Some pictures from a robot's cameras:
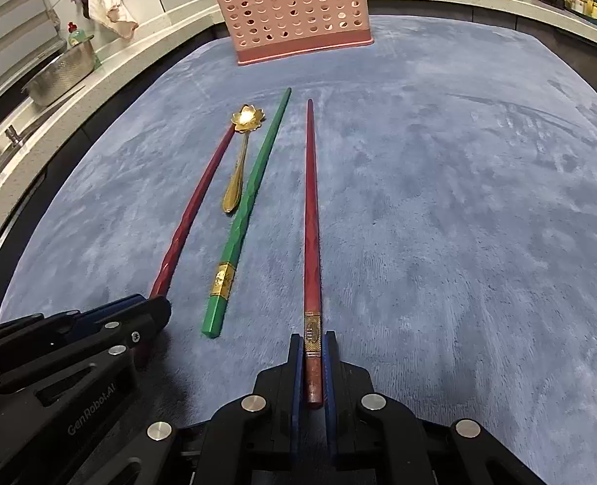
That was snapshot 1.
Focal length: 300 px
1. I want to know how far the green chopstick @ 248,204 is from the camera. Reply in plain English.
Looks like 18.5 centimeters.
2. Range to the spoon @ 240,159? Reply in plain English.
22.0 centimeters or so.
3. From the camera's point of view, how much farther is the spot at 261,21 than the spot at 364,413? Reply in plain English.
Close to 24.7 centimeters.
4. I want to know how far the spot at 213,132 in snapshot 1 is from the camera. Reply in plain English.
Depth: 26.0 centimeters.
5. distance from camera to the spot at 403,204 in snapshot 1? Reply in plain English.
The camera is 16.2 centimeters from the spot at 403,204 in snapshot 1.
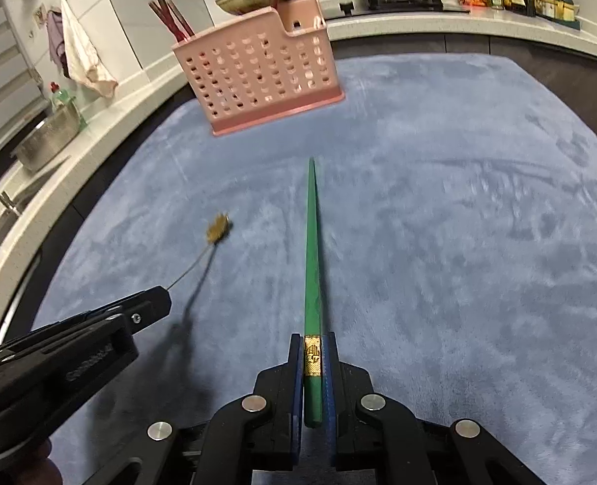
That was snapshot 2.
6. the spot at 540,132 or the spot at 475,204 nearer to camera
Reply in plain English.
The spot at 475,204 is nearer.
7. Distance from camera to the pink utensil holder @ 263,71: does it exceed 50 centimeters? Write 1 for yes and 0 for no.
0
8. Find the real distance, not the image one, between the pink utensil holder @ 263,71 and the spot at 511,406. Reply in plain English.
About 39.3 centimeters.
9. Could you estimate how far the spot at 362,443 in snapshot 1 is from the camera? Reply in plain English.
Roughly 6.0 centimeters.
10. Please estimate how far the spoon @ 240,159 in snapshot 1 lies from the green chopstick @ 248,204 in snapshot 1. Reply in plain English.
Somewhere around 5.3 centimeters.
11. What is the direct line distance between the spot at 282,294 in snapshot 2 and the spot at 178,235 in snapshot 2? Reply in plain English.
Close to 13.4 centimeters.
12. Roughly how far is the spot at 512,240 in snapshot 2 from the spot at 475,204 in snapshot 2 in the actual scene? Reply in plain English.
~4.1 centimeters
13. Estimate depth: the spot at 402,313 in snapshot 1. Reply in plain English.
Somewhere near 12.6 centimeters.
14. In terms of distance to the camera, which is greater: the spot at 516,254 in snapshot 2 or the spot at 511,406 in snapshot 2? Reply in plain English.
My answer is the spot at 516,254 in snapshot 2.
